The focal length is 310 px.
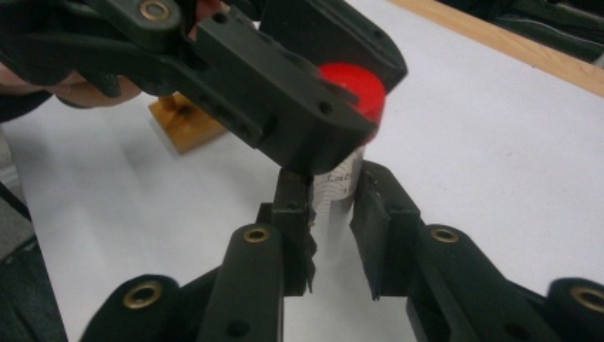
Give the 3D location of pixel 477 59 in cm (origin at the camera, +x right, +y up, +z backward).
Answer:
(21.2, 13.4, -37.0)

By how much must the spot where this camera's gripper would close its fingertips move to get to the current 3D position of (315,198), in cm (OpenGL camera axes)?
(-0.5, -0.2, 2.1)

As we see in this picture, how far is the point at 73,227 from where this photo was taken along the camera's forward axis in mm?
238

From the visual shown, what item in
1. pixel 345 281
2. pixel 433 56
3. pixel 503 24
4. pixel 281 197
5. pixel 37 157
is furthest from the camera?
pixel 503 24

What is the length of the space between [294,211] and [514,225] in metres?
0.232

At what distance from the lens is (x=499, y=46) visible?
0.419 metres

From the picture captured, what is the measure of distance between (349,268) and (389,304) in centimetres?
3.4

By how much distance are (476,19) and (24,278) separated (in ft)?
2.076

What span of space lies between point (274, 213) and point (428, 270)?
3.6 cm

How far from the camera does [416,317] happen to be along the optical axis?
71 millimetres

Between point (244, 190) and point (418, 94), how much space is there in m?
0.211

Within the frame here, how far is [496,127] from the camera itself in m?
0.300

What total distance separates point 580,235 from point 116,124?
411 mm

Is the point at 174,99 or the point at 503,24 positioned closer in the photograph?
the point at 174,99

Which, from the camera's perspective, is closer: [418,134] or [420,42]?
[418,134]

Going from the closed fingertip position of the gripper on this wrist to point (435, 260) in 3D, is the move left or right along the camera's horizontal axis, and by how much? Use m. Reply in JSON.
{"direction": "right", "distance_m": 0.018}

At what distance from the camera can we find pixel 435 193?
25.4cm

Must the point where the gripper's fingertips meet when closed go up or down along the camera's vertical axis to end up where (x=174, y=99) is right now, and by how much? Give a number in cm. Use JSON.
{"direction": "up", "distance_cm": 7.8}

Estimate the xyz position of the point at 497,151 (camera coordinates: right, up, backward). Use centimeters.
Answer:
(17.9, 1.7, -28.0)

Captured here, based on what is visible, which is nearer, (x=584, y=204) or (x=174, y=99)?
(x=584, y=204)

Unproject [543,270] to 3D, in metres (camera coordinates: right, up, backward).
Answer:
(0.168, -0.069, -0.214)

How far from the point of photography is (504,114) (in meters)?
0.311

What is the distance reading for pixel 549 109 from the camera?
31.5 cm

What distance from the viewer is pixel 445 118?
0.307 meters

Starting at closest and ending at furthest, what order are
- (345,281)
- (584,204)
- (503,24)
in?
(345,281) < (584,204) < (503,24)

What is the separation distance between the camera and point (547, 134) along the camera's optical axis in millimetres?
293

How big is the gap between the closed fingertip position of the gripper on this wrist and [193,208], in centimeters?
16.7
